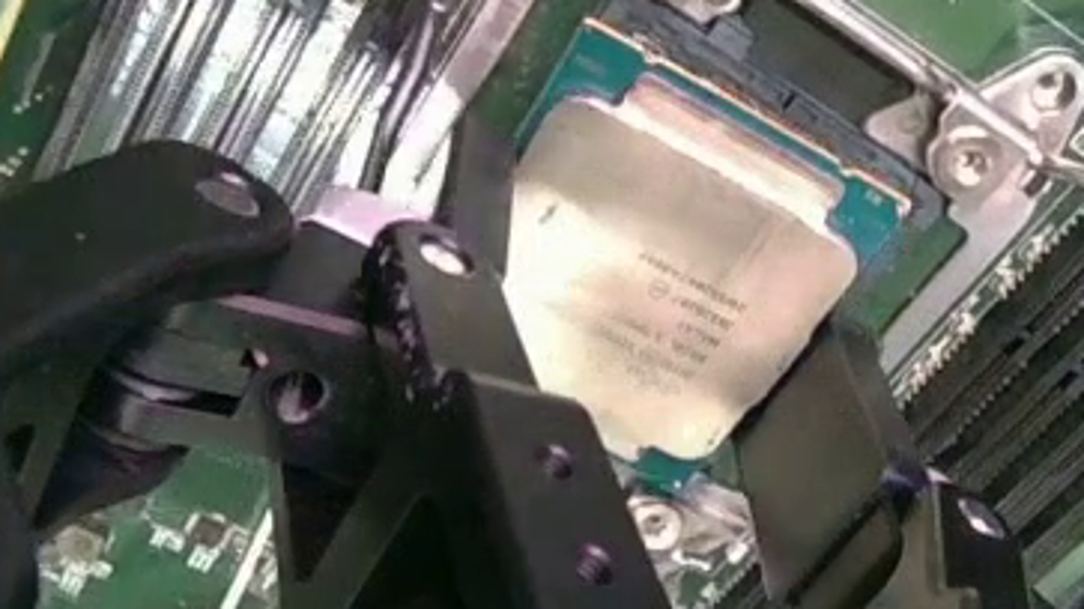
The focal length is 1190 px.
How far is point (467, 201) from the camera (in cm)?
13.3
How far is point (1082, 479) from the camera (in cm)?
17.9
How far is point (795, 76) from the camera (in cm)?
14.7
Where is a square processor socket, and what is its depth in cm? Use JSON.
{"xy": [679, 261], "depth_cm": 14.6}
